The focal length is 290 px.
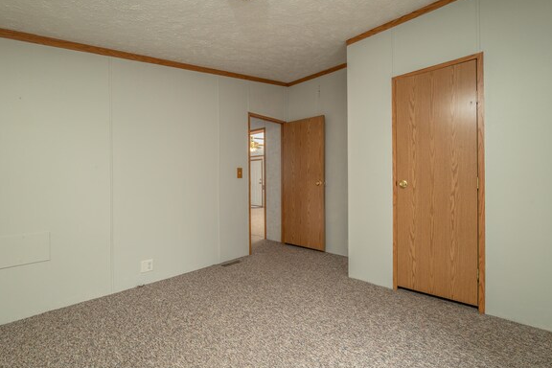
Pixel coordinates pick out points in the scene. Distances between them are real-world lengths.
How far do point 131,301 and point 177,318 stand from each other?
0.68 metres

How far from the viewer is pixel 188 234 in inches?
142

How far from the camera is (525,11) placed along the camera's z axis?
2.11 meters

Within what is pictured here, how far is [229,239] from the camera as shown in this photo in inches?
159

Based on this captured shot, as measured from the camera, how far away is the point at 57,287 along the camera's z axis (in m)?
2.68

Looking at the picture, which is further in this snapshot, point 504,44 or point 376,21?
point 376,21

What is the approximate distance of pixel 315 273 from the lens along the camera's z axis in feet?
11.3

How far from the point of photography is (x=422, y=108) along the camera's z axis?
2668 mm

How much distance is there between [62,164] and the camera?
272 cm

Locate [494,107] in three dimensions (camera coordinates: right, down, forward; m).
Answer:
(1.70, -0.60, 2.26)

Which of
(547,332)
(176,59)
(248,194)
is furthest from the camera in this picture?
(248,194)

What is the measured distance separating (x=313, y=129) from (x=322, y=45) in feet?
4.44

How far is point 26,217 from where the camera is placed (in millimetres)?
2540

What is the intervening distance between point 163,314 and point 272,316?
0.94 metres

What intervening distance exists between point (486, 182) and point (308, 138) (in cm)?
254

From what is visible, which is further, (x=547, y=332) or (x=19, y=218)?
(x=19, y=218)

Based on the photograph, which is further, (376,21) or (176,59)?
(176,59)

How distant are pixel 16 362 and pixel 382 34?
3.95m

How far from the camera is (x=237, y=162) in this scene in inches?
163

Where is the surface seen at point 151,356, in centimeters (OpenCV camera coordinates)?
(-82, 114, 189)

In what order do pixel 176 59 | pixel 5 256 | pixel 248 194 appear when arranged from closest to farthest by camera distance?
pixel 5 256
pixel 176 59
pixel 248 194

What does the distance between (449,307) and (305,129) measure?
2.94 meters

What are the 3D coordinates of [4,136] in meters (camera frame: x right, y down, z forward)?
(-2.32, -0.41, 2.45)
